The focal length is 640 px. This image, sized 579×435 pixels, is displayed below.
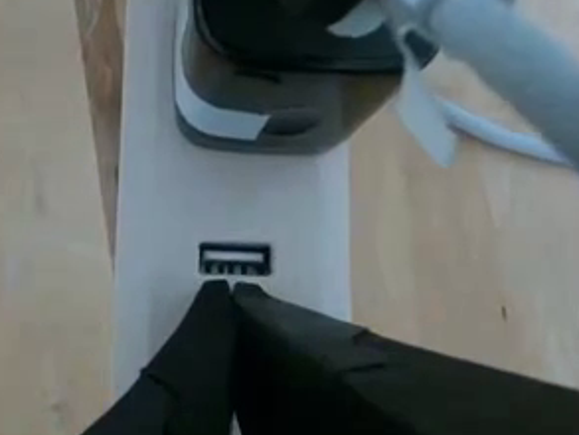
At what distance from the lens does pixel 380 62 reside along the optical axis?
3.43 inches

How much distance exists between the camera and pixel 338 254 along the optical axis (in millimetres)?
115

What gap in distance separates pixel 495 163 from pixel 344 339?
0.380ft

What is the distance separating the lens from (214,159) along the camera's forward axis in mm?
110

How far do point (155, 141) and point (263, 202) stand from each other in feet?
0.071

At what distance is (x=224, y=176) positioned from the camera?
11.0cm

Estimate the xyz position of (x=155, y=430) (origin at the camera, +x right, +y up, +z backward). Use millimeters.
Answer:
(-13, -20, -60)

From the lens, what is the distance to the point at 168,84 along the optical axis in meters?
0.110

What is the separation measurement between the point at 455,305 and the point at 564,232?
3.7 centimetres

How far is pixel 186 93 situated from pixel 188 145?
0.044ft

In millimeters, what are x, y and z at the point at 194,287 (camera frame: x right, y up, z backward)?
(-16, -12, -107)

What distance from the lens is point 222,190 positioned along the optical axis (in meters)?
0.109

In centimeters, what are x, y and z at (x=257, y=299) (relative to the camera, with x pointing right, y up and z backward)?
(-0.5, -1.3, -10.2)

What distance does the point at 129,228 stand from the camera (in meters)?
0.106

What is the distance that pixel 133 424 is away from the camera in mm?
60

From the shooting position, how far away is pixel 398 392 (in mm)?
63

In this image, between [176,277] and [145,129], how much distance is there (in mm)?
26

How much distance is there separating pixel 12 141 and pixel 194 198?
0.237ft
